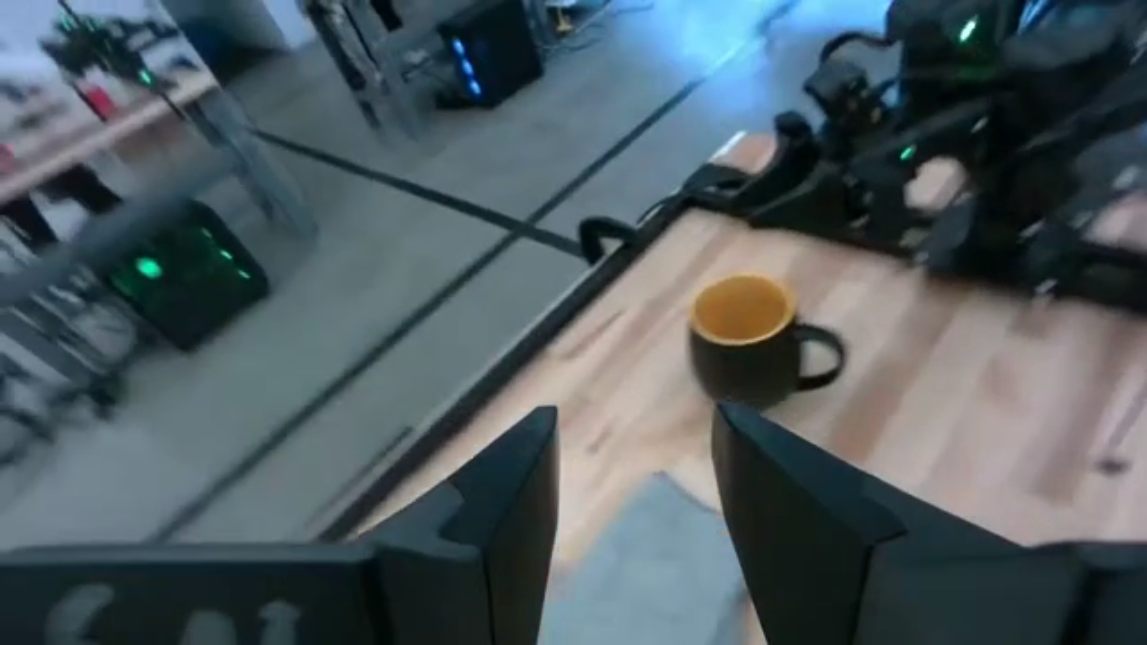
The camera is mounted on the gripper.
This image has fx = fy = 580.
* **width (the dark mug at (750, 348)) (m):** 0.10
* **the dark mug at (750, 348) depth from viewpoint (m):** 0.48
